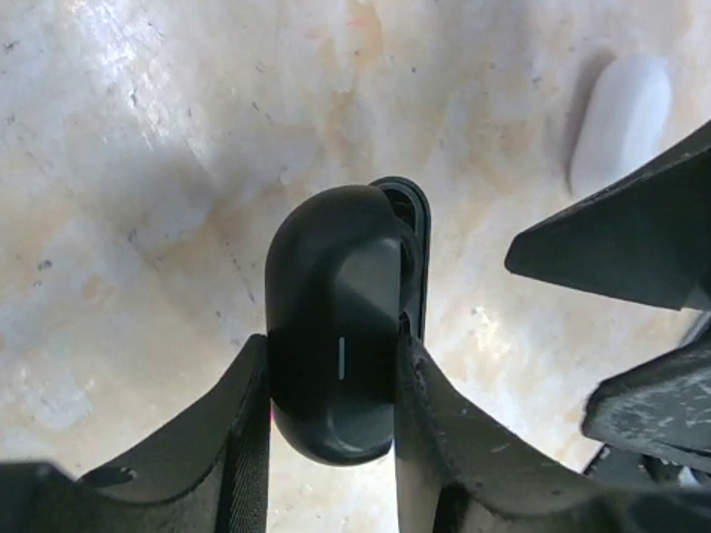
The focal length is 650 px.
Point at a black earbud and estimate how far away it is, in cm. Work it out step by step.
Location: (346, 265)
Opposite edges: (333, 463), (352, 186)
Apparent size = √((352 − 333)² + (463 − 186)²) = 278 px
Real size ≈ 6.2 cm
Distance = focal length × real size ÷ apparent size = 650 × 6.2 ÷ 278 = 14.5 cm
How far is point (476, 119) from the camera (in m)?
0.235
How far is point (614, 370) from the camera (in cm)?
35.4
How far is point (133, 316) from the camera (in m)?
0.171
